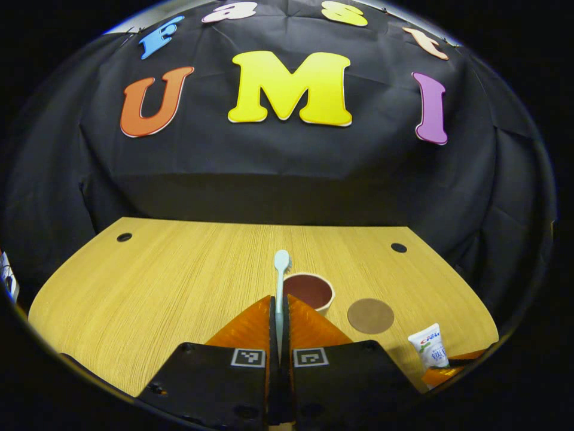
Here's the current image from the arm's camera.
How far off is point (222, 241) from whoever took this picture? 46.1 cm, roughly.
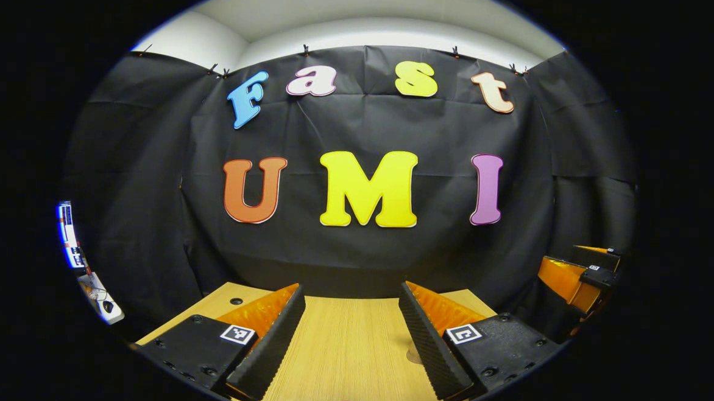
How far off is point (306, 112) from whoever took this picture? 48.2 cm, roughly.
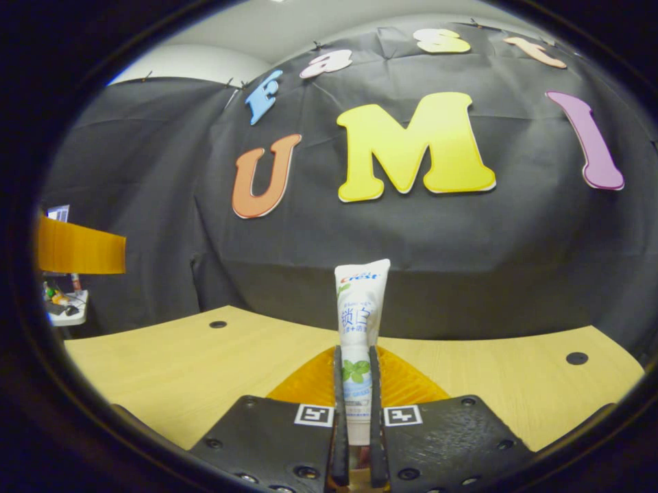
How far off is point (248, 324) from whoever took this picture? 51.4 cm, roughly.
